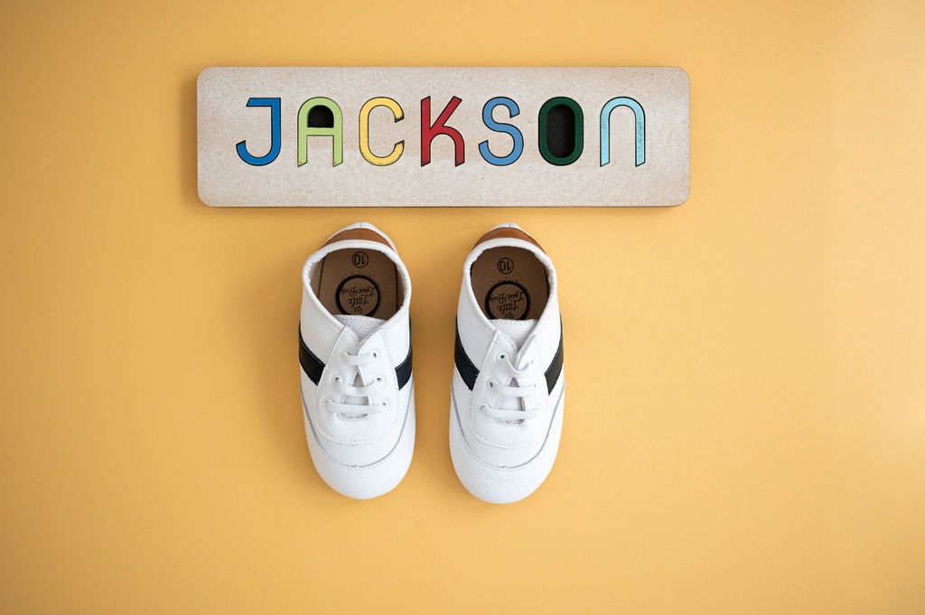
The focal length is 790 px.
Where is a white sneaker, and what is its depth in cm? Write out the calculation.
Pixel: (508, 368)
Endpoints: (502, 500), (510, 223)
Apparent span = √((510 − 502)² + (500 − 223)²) = 277 px
Real span ≈ 16.9 cm
Depth = focal length × real span / apparent span = 790 × 16.9 / 277 = 48.2 cm
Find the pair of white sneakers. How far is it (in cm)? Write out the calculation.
Pixel: (385, 377)
Endpoints: (299, 341), (563, 388)
Apparent span = √((563 − 299)² + (388 − 341)²) = 268 px
Real span ≈ 16.3 cm
Depth = focal length × real span / apparent span = 790 × 16.3 / 268 = 48.0 cm
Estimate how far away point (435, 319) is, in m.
0.519
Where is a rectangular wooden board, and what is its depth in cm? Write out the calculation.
Pixel: (445, 155)
Endpoints: (200, 137), (689, 137)
Apparent span = 689 − 200 = 489 px
Real span ≈ 31.1 cm
Depth = focal length × real span / apparent span = 790 × 31.1 / 489 = 50.2 cm
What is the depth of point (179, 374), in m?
0.521
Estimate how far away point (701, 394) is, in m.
0.523
